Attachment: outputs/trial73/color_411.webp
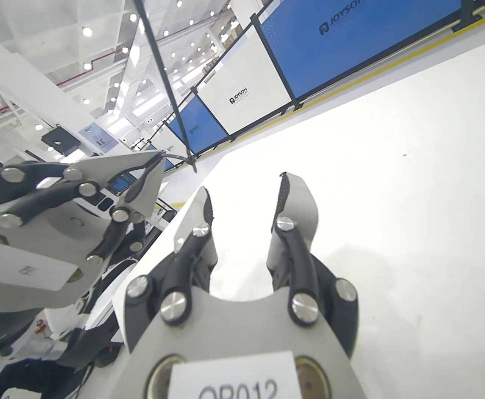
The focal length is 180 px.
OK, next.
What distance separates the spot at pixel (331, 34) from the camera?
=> Around 1.62 m.
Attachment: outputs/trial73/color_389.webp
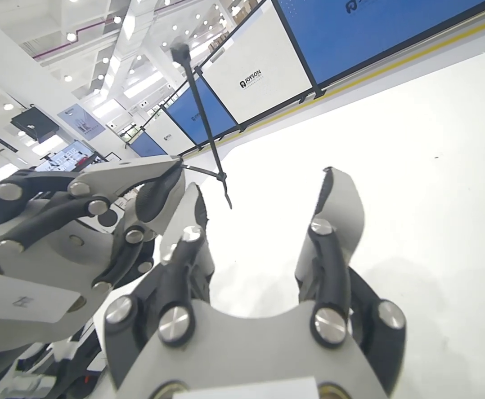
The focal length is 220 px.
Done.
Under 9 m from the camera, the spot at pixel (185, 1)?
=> yes
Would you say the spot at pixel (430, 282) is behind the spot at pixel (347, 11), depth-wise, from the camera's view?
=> no
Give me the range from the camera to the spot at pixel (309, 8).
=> I'd say 1.64 m.
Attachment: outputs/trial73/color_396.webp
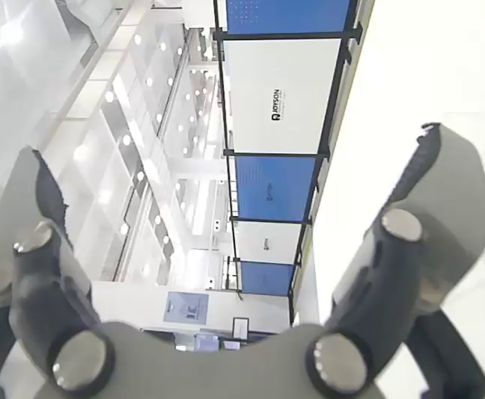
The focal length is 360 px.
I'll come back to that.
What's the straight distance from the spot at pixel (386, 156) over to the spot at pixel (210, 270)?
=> 6.21 m or so.
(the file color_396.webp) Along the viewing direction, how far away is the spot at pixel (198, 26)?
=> Around 5.75 m.
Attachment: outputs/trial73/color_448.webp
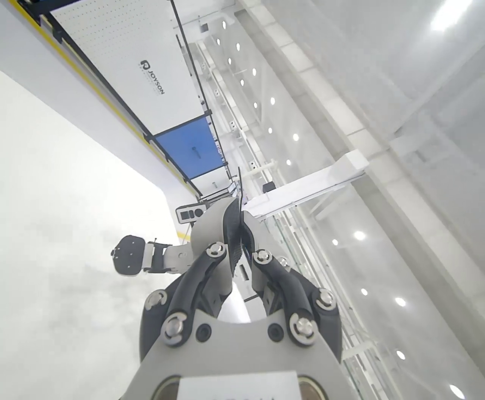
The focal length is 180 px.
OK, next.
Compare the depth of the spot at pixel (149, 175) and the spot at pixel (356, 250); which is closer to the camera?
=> The spot at pixel (149, 175) is the nearer one.
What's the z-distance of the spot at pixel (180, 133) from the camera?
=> Depth: 2.51 m.
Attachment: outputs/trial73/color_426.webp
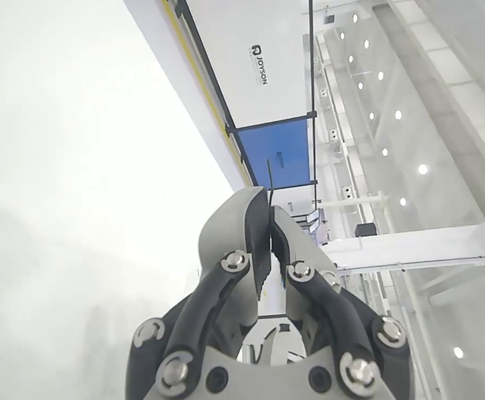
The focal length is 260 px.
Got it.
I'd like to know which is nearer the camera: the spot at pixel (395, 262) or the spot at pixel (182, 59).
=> The spot at pixel (182, 59), it seems.
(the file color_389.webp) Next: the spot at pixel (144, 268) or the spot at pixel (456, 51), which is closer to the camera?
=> The spot at pixel (144, 268) is the nearer one.
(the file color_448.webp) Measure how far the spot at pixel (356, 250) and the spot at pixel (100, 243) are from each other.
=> ~4.72 m
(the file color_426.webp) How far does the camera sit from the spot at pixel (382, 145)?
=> I'd estimate 5.19 m.
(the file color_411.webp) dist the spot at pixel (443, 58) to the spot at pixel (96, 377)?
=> Roughly 3.57 m.
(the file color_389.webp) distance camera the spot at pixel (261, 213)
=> I'd say 0.34 m.
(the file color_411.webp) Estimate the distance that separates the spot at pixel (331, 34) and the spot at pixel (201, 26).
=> It's about 6.11 m.
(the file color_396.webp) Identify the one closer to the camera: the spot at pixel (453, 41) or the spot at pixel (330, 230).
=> Going with the spot at pixel (453, 41).
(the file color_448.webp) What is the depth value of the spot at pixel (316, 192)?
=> It's roughly 3.30 m from the lens.
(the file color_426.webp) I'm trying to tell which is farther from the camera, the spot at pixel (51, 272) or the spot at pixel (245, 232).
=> Probably the spot at pixel (51, 272).
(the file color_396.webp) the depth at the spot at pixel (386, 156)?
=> Its depth is about 0.41 m.
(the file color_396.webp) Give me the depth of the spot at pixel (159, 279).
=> 6.81 m or so.
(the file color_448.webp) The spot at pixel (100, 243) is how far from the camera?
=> 0.36 m from the camera.
